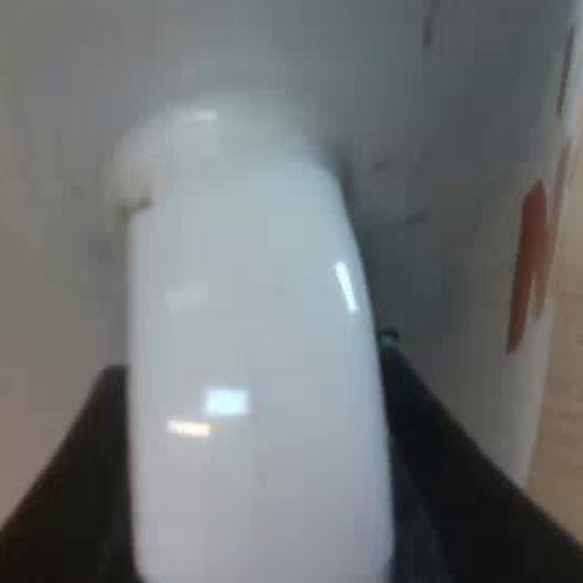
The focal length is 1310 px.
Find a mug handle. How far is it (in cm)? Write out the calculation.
Position in the image: (258, 449)
Edge pixels: (130, 381), (376, 366)
Apparent size = √((376 - 130)² + (381 - 366)²) = 246 px
True size ≈ 1.6 cm
Distance = focal length × true size / apparent size = 1310 × 1.6 / 246 = 8.5 cm
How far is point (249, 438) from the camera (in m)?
0.080
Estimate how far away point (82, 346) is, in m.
0.120
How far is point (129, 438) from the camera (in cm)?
8.2
